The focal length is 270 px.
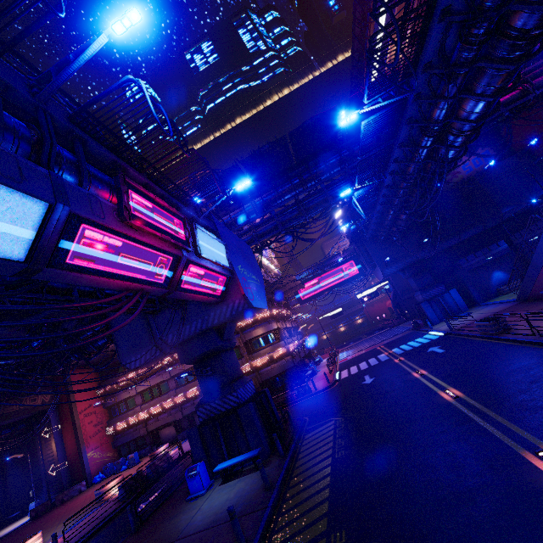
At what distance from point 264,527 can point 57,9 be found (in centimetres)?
1421

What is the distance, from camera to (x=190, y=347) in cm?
1642

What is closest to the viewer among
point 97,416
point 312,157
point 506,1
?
point 506,1

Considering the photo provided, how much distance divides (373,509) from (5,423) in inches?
1485

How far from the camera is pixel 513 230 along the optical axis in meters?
32.1

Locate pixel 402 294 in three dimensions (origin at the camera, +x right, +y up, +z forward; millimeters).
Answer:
(24095, -4289, 49906)

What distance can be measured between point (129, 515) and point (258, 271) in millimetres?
15582

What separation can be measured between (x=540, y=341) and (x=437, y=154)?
1082cm

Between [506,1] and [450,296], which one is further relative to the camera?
[450,296]

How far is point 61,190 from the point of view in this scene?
625 centimetres

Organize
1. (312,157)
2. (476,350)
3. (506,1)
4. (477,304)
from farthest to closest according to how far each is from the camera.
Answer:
1. (477,304)
2. (312,157)
3. (476,350)
4. (506,1)

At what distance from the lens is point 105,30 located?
255 inches

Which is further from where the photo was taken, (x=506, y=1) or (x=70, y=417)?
(x=70, y=417)

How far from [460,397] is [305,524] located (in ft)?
26.1

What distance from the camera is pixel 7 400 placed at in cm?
2709

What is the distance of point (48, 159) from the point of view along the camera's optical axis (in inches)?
258

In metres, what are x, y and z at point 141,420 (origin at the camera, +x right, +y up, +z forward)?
(-15.35, -17.55, 32.00)

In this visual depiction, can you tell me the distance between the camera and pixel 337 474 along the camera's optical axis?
9797 millimetres

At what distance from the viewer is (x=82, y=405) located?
31703 millimetres

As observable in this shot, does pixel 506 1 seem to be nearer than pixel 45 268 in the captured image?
No

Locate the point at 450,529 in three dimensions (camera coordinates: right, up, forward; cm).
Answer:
(377, -546, 574)

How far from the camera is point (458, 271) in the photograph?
30.8 meters

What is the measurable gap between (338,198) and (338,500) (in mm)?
20745
